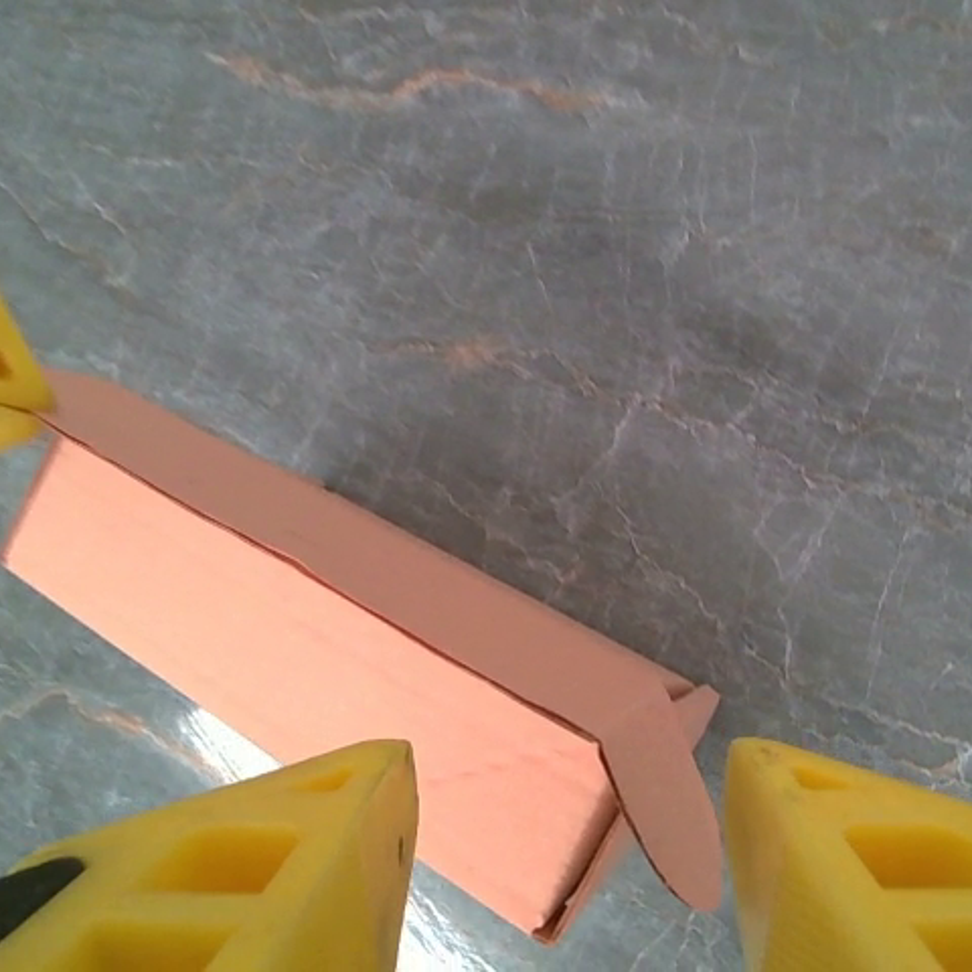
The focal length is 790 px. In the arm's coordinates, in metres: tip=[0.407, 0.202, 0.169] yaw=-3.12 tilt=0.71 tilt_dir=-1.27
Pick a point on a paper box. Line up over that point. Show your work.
Paper box: at (304, 618)
Where the gripper would land: (612, 751)
Offset right in the picture: about -0.061 m
Offset up in the picture: about 0.021 m
Picture right, in the arm's axes = (cos(yaw), sin(yaw)) = (cos(-3.12), sin(-3.12)) = (-1.000, -0.022)
Picture up, in the arm's axes = (-sin(yaw), cos(yaw)) = (0.022, -1.000)
Move = offset right * picture right + offset up * picture up = -0.061 * (-1.000, -0.022) + 0.021 * (0.022, -1.000) = (0.061, -0.020) m
Goal = tip + move = (0.407, 0.202) + (0.061, -0.020) = (0.468, 0.182) m
Distance to move = sqrt(0.061^2 + (-0.020)^2) = 0.064 m
Lined up before the move (within 0.02 m)? 0.064 >= 0.02, so no
